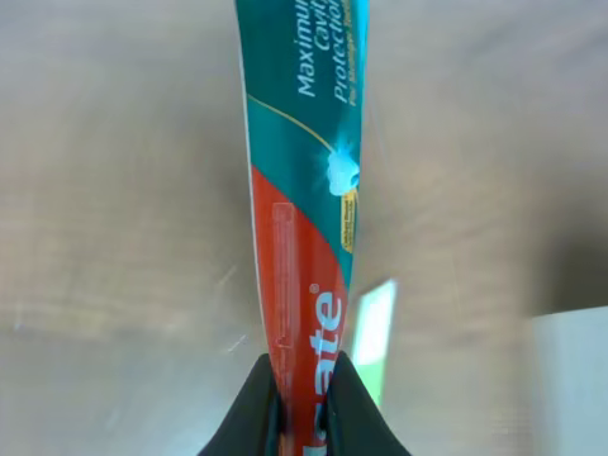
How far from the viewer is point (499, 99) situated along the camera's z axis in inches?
14.71

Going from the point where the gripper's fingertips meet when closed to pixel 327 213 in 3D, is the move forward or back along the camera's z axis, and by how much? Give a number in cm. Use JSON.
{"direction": "back", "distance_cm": 2.5}

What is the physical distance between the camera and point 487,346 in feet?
0.983

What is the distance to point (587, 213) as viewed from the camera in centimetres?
34.4

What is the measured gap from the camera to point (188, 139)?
331 millimetres

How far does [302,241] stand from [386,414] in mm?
250

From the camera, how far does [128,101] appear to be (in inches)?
13.31

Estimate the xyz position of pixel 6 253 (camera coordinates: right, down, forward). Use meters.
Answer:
(-0.215, 0.019, 0.289)

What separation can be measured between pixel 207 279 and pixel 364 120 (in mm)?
185

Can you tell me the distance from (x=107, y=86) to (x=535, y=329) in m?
0.389

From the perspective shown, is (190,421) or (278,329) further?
(190,421)

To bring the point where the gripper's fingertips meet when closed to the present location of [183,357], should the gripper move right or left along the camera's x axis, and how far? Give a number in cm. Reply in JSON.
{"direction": "left", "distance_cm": 7.9}

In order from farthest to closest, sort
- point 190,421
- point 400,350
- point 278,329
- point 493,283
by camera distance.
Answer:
point 493,283 → point 400,350 → point 190,421 → point 278,329

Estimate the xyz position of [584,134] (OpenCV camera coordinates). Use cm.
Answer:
(24.9, -8.3, 36.9)

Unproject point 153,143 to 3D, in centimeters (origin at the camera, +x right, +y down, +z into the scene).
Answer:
(-12.1, -6.8, 32.8)

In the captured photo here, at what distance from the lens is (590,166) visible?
0.359m

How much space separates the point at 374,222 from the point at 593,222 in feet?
0.604

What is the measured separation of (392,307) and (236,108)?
0.204 m

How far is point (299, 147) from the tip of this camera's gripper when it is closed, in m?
0.054

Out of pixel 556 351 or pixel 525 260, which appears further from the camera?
pixel 525 260

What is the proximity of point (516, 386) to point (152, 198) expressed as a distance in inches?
11.76

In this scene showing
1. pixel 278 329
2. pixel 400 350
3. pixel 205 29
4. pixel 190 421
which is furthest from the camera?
pixel 205 29

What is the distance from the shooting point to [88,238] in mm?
298

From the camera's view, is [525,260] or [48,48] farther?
[48,48]

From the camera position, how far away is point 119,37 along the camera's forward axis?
0.358 m

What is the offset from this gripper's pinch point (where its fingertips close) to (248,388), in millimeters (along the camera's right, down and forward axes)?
(-6, -5, -20)

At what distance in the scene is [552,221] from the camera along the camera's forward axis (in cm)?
33.8
